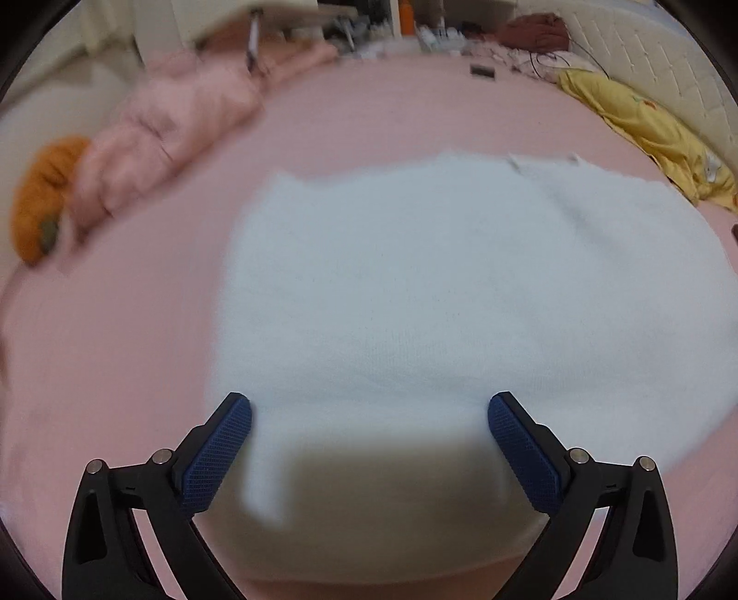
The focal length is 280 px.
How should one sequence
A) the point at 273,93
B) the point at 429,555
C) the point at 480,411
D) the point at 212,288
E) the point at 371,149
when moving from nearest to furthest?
the point at 429,555
the point at 480,411
the point at 212,288
the point at 371,149
the point at 273,93

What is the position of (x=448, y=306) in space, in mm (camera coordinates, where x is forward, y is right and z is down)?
(139, 40, -4)

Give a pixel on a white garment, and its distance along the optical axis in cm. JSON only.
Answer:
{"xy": [461, 286], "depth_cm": 14.5}

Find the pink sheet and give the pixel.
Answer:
(116, 346)

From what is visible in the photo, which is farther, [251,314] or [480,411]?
[251,314]

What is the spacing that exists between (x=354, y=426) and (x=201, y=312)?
0.400ft

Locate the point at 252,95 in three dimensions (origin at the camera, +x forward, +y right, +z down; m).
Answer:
(0.388, -0.220, -0.416)

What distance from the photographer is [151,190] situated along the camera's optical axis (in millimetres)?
299

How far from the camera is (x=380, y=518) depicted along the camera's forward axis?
0.299ft

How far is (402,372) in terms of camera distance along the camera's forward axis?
0.123 metres

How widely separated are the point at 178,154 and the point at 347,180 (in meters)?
0.290

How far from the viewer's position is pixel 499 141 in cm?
25.9

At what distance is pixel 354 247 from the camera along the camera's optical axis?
16.7 cm

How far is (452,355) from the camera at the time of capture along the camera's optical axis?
0.124 metres

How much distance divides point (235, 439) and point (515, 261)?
172 millimetres

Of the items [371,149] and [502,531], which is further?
[371,149]

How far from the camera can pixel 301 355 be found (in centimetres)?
13.1

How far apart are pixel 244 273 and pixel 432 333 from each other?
0.120 metres

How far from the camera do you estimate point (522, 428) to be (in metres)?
0.080
